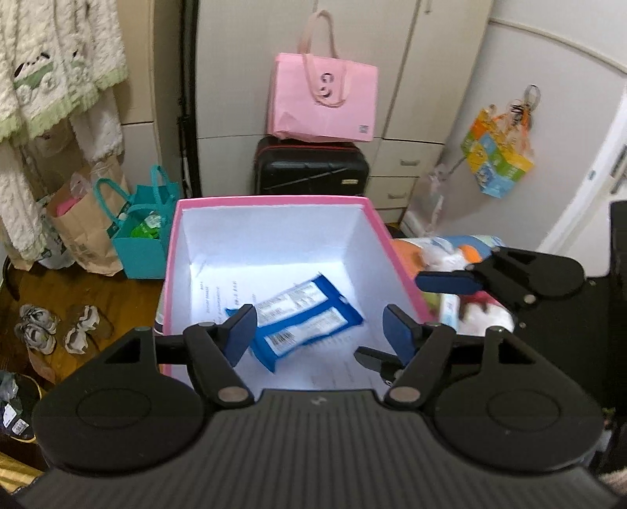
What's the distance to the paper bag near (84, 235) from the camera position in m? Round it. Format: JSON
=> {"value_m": 0.71}
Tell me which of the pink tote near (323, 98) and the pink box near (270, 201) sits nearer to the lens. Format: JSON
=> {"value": "pink box"}
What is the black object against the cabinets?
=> It is a suitcase.
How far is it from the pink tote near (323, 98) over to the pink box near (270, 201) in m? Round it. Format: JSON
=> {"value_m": 0.64}
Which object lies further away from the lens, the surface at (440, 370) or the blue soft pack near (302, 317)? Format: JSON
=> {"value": "blue soft pack near (302, 317)"}
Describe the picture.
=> A black gripper is held over an open white box with pink edges and a blue and white packet inside, in a room with bags, shoes and cabinets.
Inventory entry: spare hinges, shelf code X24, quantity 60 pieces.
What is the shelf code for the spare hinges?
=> The shelf code is X24.
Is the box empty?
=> No, there is a packet in the box.
